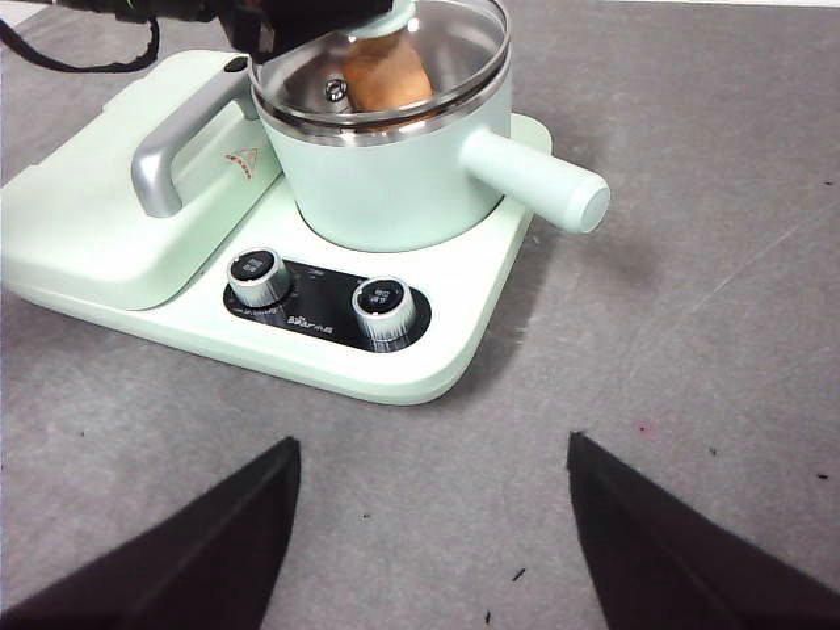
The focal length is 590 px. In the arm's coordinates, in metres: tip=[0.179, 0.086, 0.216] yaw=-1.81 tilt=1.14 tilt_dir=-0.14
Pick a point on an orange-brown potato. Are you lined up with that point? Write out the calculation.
Orange-brown potato: at (386, 78)
Spot straight below the gripper: below the picture
Offset right in the picture ~ -0.037 m
Offset up in the picture ~ 0.278 m
Picture right, in the arm's axes = (cos(yaw), sin(yaw)) = (cos(-1.81), sin(-1.81)) = (-0.237, -0.972)
Picture up, in the arm's axes = (-sin(yaw), cos(yaw)) = (0.972, -0.237)
Move = offset right * picture right + offset up * picture up = -0.037 * (-0.237, -0.972) + 0.278 * (0.972, -0.237) = (0.279, -0.030) m
Goal = tip + move = (0.179, 0.086) + (0.279, -0.030) = (0.458, 0.056) m
Distance to move = sqrt(0.279**2 + (-0.030)**2) = 0.281 m
Lined up (within 0.02 m)? 0.281 >= 0.02, so no
